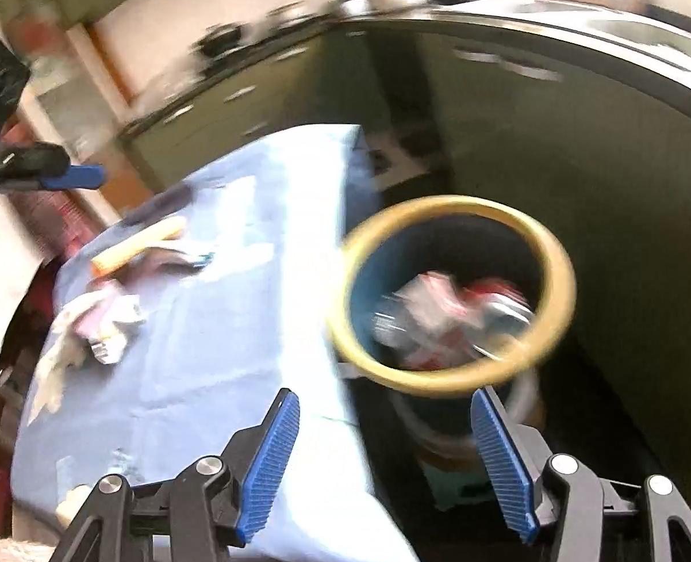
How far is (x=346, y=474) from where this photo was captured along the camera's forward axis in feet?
0.789

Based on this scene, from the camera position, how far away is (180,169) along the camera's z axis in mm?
1798

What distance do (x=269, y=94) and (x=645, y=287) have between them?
5.962 ft

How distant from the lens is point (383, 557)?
0.619ft

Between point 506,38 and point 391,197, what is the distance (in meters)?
1.040

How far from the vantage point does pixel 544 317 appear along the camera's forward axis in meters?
0.261

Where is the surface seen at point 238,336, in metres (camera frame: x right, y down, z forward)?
(-0.099, 0.049, 0.312)

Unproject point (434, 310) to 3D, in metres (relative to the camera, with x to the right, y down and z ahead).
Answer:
(0.095, 0.031, 0.367)

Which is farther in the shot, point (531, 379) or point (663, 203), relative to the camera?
point (531, 379)

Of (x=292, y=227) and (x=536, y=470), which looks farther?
(x=292, y=227)

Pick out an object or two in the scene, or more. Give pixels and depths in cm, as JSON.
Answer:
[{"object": "table", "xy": [200, 356], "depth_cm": 31.6}, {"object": "bin", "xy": [559, 270], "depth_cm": 28.5}]

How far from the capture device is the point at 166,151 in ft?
5.573

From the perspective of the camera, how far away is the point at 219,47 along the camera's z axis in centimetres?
156.2

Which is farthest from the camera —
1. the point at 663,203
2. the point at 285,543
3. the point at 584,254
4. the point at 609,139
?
the point at 584,254

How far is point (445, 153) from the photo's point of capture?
1.181 meters

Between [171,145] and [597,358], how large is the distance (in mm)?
2095

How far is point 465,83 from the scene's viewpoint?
75.5cm

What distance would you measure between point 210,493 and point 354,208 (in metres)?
0.675
